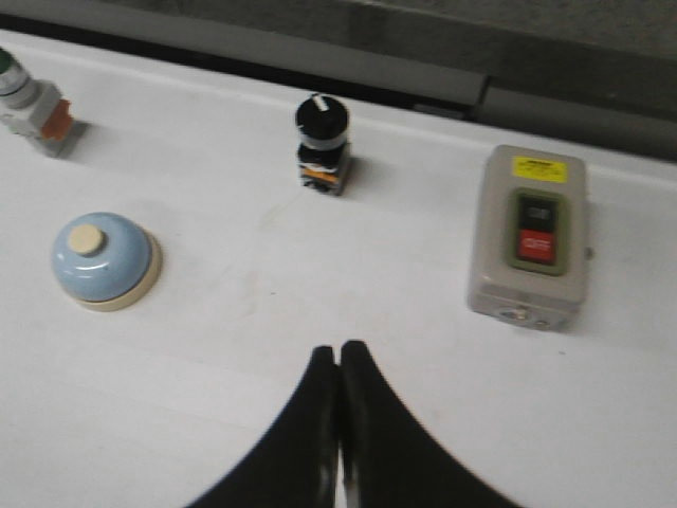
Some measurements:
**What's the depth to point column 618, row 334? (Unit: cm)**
32.6

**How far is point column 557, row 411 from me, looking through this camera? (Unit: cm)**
30.5

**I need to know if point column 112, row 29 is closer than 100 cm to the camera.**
yes

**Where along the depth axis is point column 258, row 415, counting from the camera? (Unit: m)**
0.304

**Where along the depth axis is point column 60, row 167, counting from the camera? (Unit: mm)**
382

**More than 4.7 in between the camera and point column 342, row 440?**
no

